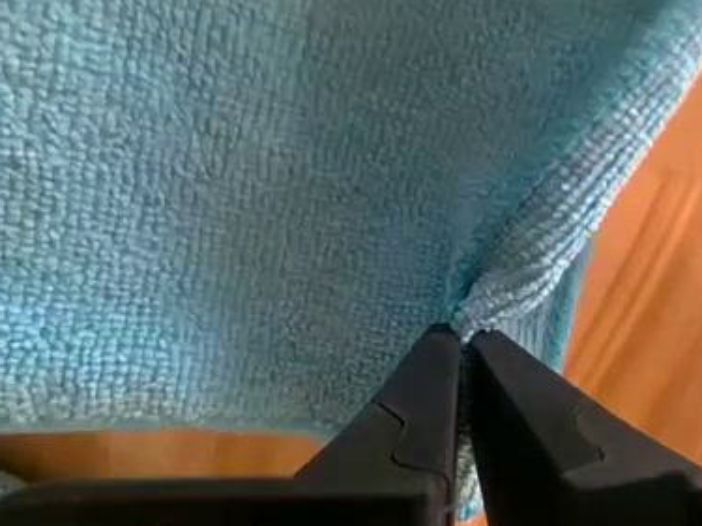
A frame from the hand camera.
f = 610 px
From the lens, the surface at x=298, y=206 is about 12.0cm away.
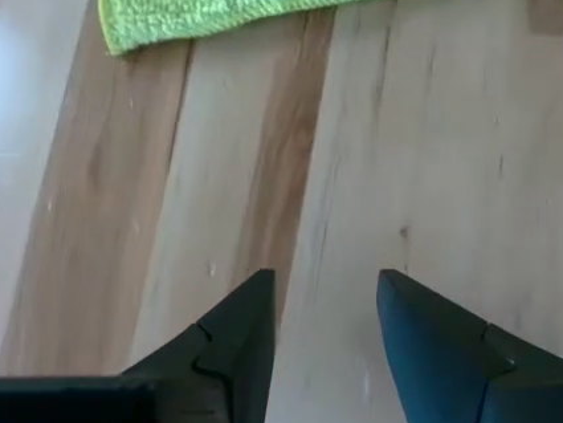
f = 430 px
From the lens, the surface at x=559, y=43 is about 12.2cm away.
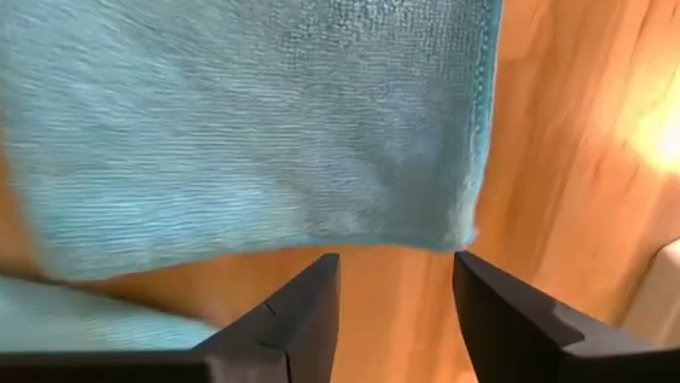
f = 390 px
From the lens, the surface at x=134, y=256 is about 13.7cm away.
